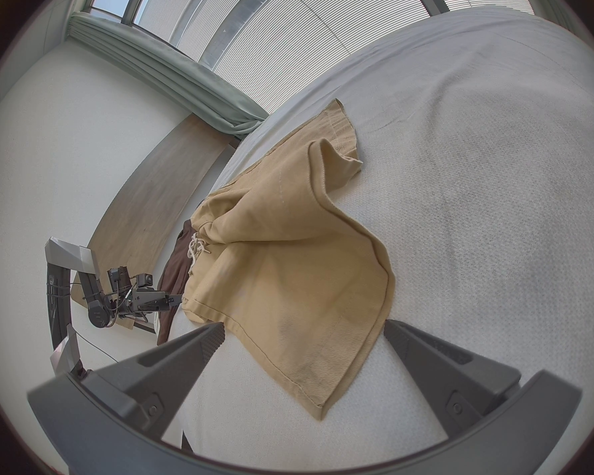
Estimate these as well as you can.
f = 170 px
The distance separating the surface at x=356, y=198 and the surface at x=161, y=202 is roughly 111.6cm.
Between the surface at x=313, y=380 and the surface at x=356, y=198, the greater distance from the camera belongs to the surface at x=356, y=198.
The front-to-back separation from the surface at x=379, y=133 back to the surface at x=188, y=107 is 81.3cm.
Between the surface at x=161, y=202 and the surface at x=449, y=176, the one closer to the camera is the surface at x=449, y=176.
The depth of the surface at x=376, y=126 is 15.7cm.
